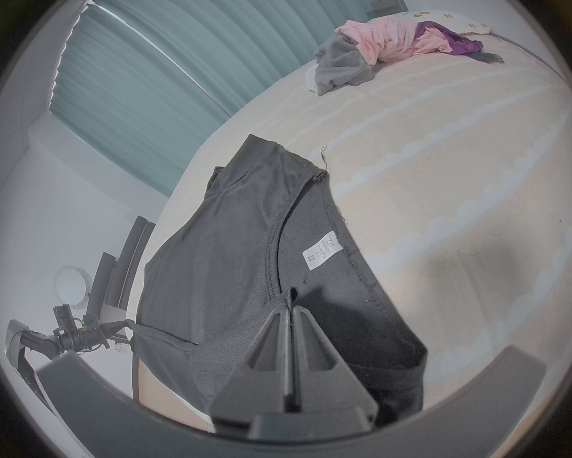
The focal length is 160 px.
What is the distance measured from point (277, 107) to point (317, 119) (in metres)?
0.26

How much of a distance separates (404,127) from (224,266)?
0.26 m

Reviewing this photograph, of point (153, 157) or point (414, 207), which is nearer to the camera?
point (414, 207)

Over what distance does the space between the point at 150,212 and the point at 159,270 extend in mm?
2248

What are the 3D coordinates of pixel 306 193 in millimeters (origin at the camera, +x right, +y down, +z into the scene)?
(21, -36, 161)

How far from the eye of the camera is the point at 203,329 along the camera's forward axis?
159 millimetres

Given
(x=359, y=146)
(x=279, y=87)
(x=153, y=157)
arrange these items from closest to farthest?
(x=359, y=146), (x=279, y=87), (x=153, y=157)

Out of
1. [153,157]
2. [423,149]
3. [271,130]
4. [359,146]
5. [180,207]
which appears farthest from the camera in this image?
[153,157]

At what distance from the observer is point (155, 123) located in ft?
3.94

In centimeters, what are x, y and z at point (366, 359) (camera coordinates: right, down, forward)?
(4.8, 7.8, 7.2)

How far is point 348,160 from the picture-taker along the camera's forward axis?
0.504 feet

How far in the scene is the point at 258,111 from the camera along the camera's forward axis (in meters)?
0.54

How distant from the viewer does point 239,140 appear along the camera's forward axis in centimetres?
43.9

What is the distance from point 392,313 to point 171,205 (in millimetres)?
885

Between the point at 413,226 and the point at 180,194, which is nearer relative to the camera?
the point at 413,226

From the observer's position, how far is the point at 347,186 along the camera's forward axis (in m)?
0.14

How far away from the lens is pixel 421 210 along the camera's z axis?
93mm

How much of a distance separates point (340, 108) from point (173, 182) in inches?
96.57

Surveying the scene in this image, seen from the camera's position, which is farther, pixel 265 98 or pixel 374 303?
pixel 265 98

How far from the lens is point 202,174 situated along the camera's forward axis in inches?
20.69

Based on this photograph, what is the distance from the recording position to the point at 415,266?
82 millimetres

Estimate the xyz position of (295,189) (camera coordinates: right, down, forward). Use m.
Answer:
(0.010, -0.041, 0.165)
